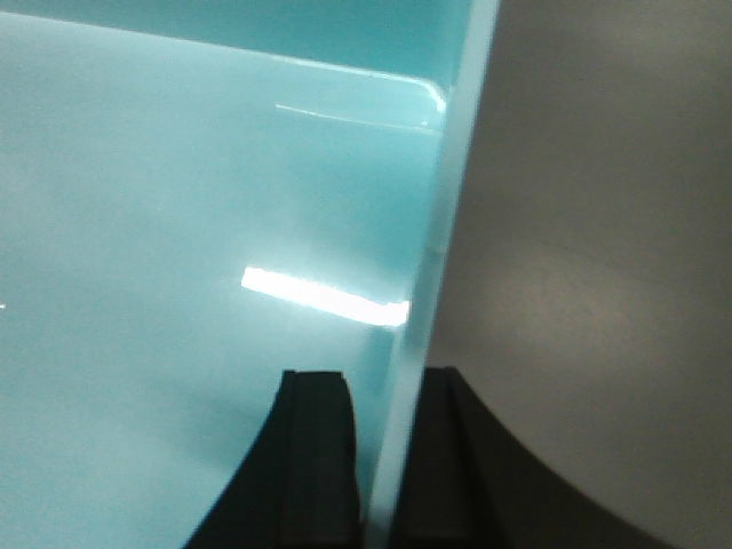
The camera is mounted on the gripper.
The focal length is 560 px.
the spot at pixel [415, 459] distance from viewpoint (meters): 0.09
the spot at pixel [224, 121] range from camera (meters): 0.20
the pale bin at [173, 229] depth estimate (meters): 0.20
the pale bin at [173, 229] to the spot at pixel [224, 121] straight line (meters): 0.04
